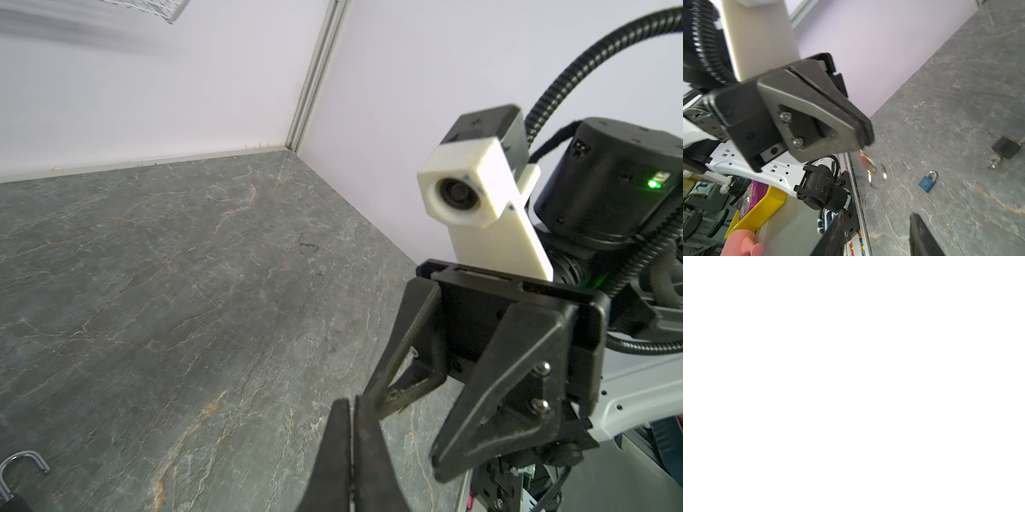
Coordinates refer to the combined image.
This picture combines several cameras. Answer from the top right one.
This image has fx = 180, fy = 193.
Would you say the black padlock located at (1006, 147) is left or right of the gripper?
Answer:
Right!
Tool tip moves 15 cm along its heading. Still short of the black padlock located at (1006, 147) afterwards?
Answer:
yes
